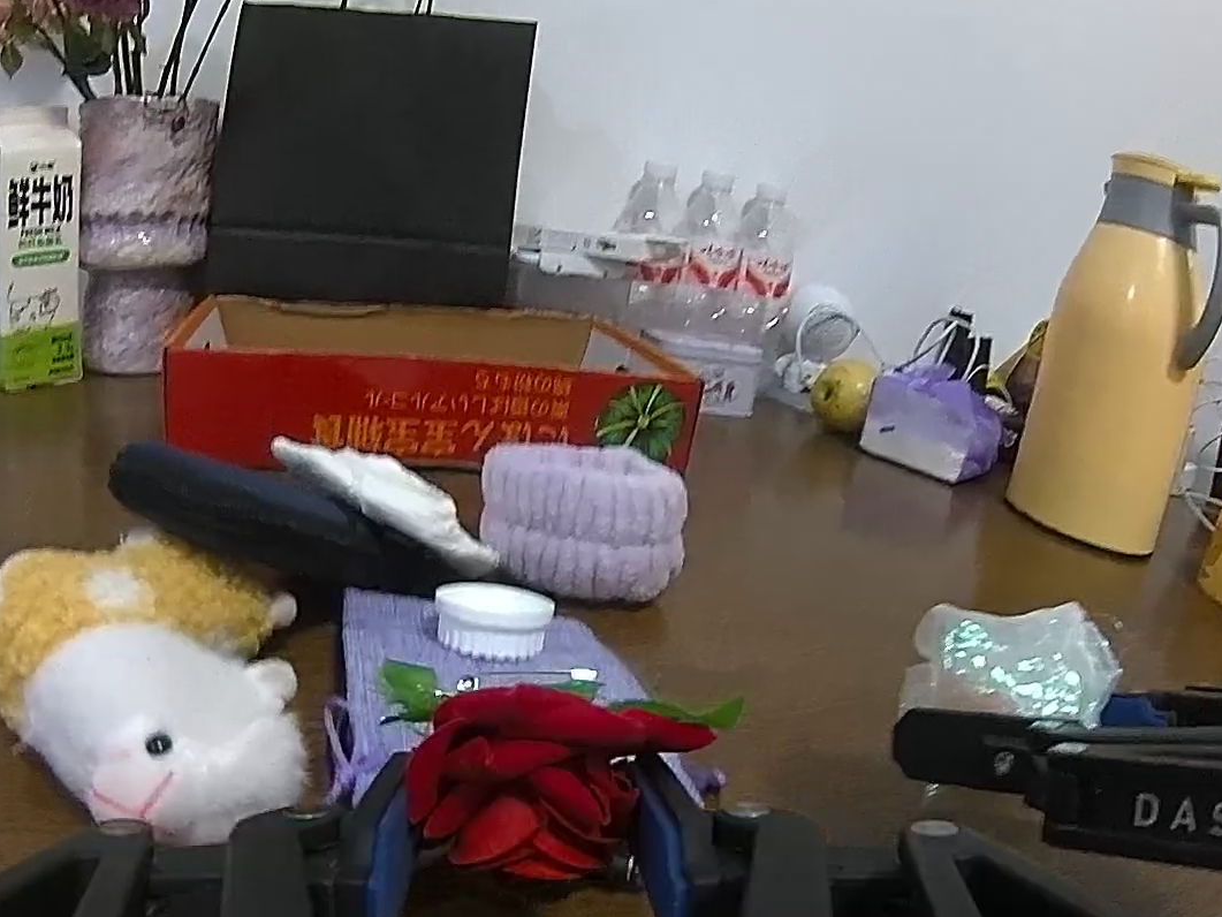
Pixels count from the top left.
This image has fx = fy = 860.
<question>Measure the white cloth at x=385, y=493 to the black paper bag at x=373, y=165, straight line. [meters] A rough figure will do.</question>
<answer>Approximately 0.45 m.</answer>
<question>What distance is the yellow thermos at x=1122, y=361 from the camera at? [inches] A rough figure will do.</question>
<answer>20 in.</answer>
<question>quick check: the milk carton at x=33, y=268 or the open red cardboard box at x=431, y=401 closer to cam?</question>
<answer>The open red cardboard box, I think.</answer>
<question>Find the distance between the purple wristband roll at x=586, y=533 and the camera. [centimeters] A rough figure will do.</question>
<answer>It's 35 cm away.</answer>
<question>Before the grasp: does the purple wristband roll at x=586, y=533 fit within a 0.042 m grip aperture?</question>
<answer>no</answer>
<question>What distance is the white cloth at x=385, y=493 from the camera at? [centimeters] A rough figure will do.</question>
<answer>Around 31 cm.</answer>
